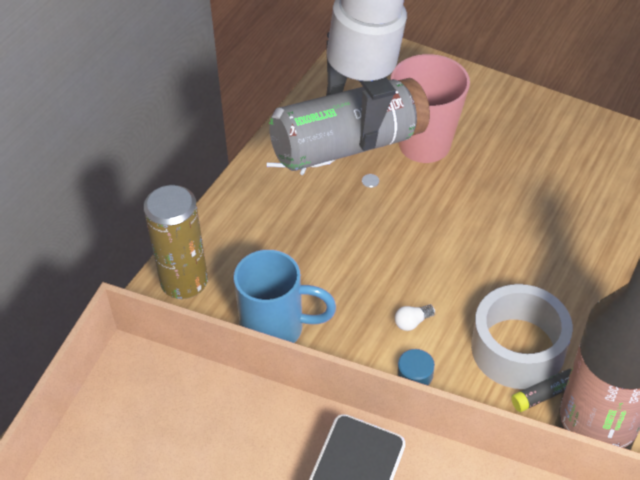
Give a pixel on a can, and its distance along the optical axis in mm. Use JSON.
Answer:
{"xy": [176, 241], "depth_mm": 1083}

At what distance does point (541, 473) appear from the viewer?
1023 millimetres

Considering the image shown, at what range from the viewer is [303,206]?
1.247m

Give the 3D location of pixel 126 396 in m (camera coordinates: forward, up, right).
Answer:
(1.083, -0.159, -0.197)

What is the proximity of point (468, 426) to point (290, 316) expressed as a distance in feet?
0.690

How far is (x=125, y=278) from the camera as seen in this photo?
1693mm

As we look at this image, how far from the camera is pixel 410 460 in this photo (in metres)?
1.033

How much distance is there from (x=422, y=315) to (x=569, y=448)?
22.0 centimetres

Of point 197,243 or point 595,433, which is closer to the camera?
point 595,433

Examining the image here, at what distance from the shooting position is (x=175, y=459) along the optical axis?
1037 mm

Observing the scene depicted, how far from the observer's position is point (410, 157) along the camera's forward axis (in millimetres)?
1290

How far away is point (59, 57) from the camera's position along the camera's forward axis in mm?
1321

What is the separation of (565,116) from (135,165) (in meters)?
0.637

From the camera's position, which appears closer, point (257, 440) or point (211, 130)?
point (257, 440)

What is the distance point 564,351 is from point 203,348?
1.201ft

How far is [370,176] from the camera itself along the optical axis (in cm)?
127.3

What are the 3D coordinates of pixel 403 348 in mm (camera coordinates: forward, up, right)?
(1119, -114, 88)

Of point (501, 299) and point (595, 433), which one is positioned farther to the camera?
point (501, 299)
